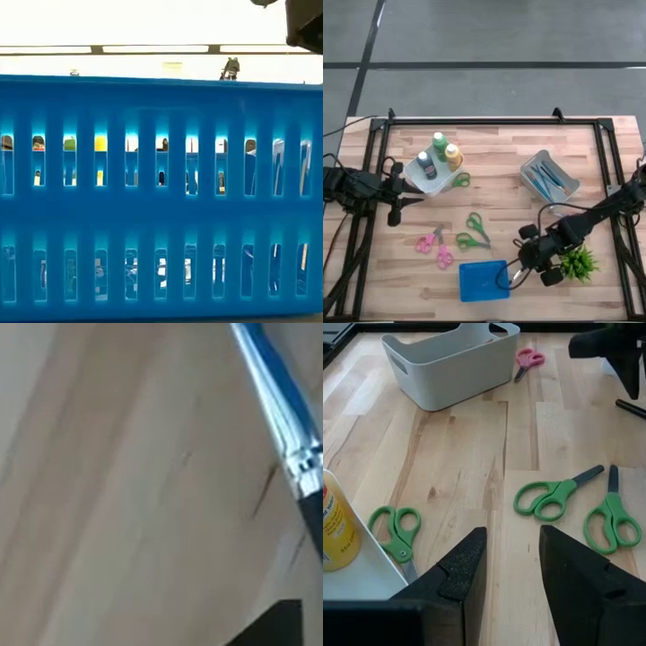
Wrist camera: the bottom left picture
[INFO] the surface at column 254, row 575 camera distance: 14.1 centimeters
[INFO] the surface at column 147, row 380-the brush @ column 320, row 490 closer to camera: The brush @ column 320, row 490
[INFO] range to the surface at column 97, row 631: 15.2 centimeters
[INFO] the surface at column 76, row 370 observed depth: 16.3 centimeters
